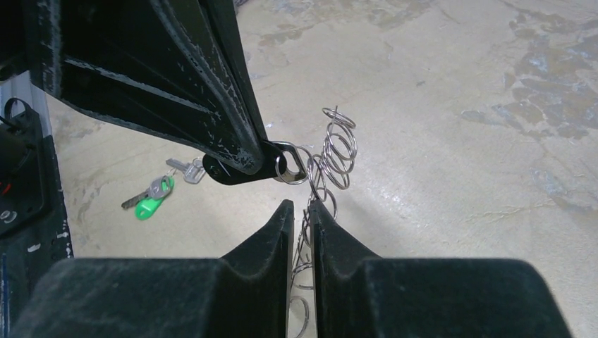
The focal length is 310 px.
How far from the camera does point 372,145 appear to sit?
0.28m

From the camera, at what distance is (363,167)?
10.54 inches

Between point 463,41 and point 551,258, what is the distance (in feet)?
0.76

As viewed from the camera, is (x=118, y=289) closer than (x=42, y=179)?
Yes

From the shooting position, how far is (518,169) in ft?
0.78

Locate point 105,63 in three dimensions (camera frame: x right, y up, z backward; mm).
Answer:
(-66, 37, -100)

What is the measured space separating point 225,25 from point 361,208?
178 mm

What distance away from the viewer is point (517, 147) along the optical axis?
246 millimetres

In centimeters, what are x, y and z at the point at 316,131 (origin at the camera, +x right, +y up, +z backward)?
(1.2, 4.2, -30.0)

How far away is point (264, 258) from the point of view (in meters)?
0.08

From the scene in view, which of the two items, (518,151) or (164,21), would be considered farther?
(518,151)

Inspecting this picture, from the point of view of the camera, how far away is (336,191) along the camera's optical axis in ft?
0.86

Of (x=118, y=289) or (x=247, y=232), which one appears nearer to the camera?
(x=118, y=289)

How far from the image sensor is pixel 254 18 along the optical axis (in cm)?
43.3

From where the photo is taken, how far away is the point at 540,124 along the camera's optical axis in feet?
0.83

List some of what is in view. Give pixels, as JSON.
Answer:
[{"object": "keyring", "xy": [338, 149]}]

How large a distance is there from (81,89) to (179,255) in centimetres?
18.5

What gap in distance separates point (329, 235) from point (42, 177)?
38.6 cm
